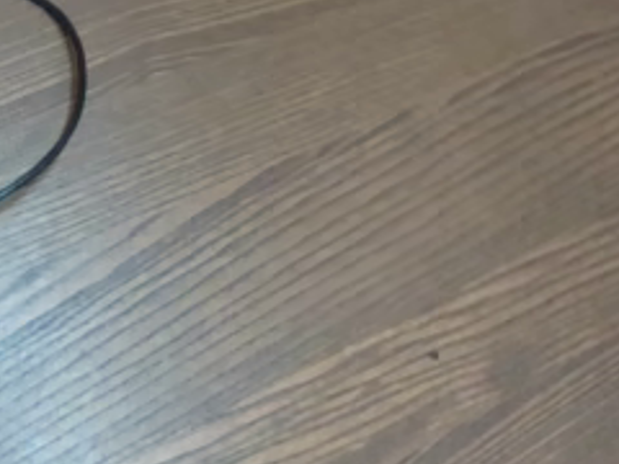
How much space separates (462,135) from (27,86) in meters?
0.289

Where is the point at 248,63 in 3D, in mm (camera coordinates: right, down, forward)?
(-41, -107, 547)

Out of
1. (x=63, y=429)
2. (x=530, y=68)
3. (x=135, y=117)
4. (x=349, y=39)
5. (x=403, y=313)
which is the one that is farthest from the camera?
(x=530, y=68)

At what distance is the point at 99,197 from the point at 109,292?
0.057 metres

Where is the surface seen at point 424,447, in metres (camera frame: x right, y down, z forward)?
(0.066, 0.129, 0.522)

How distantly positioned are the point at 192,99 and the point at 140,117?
36 millimetres

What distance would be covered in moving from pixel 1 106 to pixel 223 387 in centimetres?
20.8

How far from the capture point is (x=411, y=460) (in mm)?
517

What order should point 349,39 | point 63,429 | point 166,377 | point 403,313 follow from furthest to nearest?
point 349,39 > point 403,313 > point 166,377 > point 63,429

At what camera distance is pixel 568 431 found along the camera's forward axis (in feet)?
1.863

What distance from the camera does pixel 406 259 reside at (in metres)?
0.553

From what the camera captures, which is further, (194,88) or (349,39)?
(349,39)

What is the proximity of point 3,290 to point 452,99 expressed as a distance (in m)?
0.328

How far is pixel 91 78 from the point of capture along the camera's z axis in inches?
19.61

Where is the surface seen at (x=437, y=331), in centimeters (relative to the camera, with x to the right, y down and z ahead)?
(7.5, 6.2, 54.9)

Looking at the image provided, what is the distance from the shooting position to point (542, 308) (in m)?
0.586

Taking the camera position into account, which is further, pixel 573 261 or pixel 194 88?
pixel 573 261

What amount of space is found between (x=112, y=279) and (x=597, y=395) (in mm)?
323

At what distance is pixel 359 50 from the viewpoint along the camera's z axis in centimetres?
58.4

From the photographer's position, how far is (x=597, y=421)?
0.579 metres

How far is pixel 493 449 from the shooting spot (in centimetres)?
54.2

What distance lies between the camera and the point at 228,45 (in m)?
0.544

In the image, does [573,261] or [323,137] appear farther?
[573,261]
